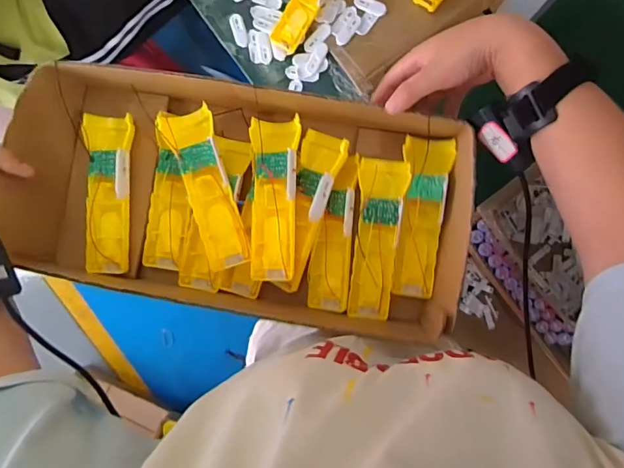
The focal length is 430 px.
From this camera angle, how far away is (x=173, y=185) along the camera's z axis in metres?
0.45

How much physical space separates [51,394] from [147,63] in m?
1.13

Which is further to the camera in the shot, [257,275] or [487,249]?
[487,249]

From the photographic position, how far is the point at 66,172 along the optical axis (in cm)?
47.7

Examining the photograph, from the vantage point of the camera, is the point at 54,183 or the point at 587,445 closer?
the point at 587,445

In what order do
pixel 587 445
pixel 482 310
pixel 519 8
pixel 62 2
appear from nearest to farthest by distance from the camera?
pixel 587 445 < pixel 519 8 < pixel 482 310 < pixel 62 2

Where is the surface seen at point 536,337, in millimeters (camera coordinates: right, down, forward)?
(302, 140, 553)

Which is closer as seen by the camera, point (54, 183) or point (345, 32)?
point (54, 183)

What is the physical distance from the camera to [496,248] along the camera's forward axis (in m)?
0.55

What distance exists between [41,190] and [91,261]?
90 millimetres

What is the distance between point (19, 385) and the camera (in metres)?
0.32

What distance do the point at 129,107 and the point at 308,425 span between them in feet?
1.25

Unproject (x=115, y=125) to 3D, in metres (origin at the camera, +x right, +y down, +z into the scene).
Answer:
(-0.205, -0.114, 0.463)

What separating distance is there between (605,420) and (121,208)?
1.460 feet

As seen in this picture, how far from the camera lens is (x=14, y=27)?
79.9cm

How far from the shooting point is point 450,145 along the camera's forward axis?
419 mm

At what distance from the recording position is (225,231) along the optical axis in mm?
431

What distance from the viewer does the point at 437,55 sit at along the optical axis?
354 mm

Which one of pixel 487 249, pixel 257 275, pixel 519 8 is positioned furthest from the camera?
pixel 487 249

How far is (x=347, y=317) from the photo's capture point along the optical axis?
43.6 centimetres

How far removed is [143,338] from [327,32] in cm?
117.4

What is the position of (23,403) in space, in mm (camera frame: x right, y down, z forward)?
(-198, 116, 307)

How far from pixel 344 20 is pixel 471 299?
45.5 centimetres
